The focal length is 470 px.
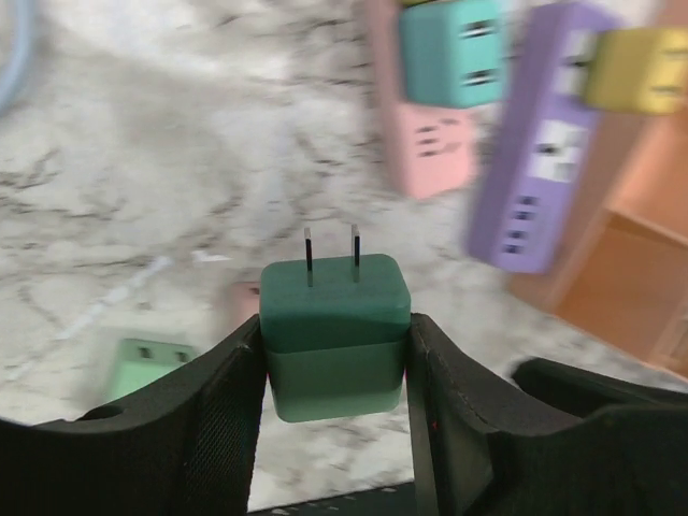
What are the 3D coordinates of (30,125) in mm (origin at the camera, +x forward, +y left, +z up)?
(190, 126, 53)

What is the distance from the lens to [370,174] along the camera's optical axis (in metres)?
0.263

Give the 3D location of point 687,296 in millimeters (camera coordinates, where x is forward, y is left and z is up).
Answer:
(292, -223, -25)

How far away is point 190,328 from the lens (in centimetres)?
24.8

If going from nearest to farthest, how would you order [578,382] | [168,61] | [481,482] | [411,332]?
1. [481,482]
2. [411,332]
3. [578,382]
4. [168,61]

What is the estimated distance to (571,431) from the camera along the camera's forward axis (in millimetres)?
41

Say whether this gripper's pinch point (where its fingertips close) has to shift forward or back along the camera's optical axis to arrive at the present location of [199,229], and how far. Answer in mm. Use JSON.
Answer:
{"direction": "forward", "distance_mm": 84}

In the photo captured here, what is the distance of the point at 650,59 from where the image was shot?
9.00 inches

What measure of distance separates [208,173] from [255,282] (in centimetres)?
6.3

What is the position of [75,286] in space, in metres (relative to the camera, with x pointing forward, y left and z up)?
(0.217, 0.123, -0.013)

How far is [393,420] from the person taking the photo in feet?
1.111

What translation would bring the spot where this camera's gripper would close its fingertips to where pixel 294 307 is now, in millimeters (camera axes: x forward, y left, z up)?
(-31, 11, 8)

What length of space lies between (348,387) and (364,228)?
0.150 meters

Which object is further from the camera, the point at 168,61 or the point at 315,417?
the point at 168,61

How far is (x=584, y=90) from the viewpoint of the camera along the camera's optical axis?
0.262m

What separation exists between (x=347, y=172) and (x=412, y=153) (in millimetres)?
38

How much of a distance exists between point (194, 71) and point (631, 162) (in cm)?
26.7

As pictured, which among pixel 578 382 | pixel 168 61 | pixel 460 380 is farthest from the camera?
pixel 168 61

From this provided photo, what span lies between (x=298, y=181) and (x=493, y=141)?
0.131 meters

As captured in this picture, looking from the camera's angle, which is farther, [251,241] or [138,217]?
[251,241]

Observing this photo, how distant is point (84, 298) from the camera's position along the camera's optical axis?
0.220 metres

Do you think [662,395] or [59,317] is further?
[59,317]

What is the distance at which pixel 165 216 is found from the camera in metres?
0.224

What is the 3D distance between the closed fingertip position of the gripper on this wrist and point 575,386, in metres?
0.093

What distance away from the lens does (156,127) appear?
21.0cm

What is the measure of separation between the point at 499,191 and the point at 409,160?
7.9cm

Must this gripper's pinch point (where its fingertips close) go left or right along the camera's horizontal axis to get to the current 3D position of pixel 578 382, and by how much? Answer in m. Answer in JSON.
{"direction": "right", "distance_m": 0.089}
